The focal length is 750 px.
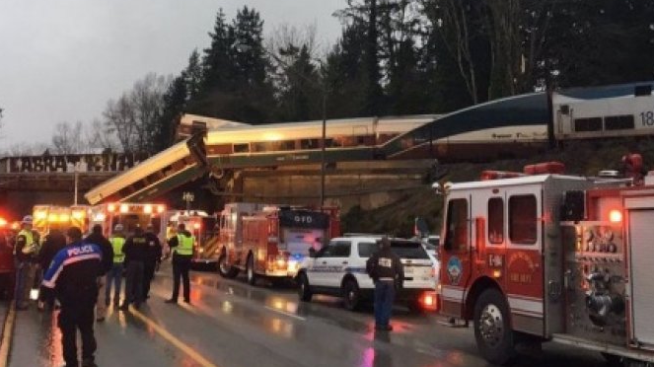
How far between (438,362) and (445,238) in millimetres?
2046

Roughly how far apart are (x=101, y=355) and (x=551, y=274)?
6.04 metres

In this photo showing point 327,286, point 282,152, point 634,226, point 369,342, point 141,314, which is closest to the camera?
point 634,226

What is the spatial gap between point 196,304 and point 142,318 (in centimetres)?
290

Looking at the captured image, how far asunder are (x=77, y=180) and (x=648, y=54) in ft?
135

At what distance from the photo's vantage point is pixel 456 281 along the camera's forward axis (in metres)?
11.3

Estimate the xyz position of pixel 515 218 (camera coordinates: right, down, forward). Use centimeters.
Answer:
(250, 46, 1000)

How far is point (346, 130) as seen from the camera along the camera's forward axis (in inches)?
1722

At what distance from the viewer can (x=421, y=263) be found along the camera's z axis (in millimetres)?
16985

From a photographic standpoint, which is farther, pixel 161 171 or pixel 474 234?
pixel 161 171

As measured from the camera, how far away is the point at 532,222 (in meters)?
9.64

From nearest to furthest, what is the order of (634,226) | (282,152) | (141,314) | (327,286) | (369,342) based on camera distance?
(634,226)
(369,342)
(141,314)
(327,286)
(282,152)

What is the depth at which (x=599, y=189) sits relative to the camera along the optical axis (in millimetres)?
8864

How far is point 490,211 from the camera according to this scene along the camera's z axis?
34.6 ft

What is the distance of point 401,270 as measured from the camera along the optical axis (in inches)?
573

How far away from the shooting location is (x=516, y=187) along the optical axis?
9967 mm

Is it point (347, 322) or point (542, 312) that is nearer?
point (542, 312)

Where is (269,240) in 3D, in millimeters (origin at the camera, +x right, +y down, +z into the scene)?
(-1778, 1762, 23327)

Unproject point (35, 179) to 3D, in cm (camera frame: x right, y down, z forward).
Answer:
(-2235, -34, 5731)

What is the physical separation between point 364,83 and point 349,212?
32981mm

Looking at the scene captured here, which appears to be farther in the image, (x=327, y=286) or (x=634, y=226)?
(x=327, y=286)

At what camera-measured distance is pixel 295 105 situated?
75.3m

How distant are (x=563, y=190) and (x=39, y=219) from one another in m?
27.5
